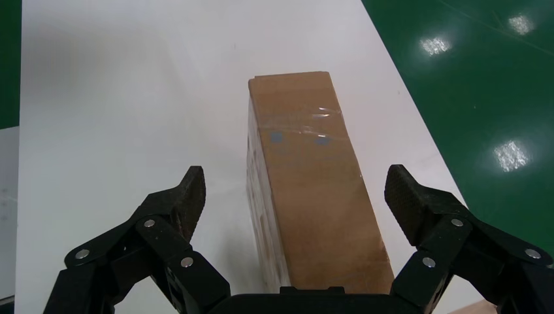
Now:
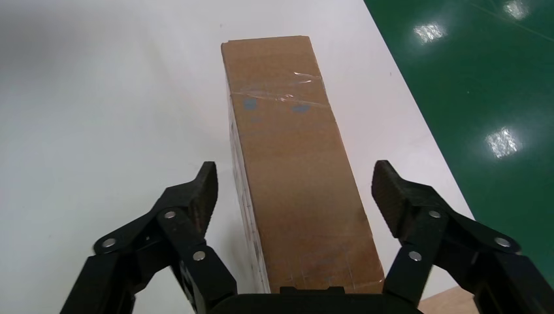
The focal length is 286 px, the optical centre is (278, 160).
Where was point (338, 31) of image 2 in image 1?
[346, 53]
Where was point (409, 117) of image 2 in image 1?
[417, 135]
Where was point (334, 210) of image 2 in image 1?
[355, 236]
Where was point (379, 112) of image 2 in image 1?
[388, 131]
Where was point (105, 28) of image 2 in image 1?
[127, 53]
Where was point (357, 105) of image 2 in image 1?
[366, 124]
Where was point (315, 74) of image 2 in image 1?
[336, 108]
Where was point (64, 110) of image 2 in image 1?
[88, 131]
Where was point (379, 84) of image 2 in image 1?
[388, 103]
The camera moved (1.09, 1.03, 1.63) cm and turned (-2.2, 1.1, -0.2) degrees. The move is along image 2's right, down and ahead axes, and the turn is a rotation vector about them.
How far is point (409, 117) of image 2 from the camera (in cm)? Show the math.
Same point in image 1: (417, 135)
Lens distortion: small
Without the rotation = (417, 135) rotated by (2.2, -1.1, 0.2) degrees = (411, 125)
Shift in y = 125 - 117 = 8 px, too small to triangulate
Depth ≈ 41.5 cm
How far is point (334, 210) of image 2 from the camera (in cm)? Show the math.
Same point in image 1: (355, 236)
Lens distortion: small
Without the rotation = (355, 236) rotated by (2.2, -1.1, 0.2) degrees = (348, 224)
Shift in x = 348 - 334 = 14 px
Pixels from centre = 348 - 278 = 70 px
Depth = (focal length × move right - pixels from centre × move ahead) / shift = (286 × 1.09 - 70 × 1.63) / 14 = (311.74 - 114.1) / 14 = 197.64 / 14 = 14.1 cm
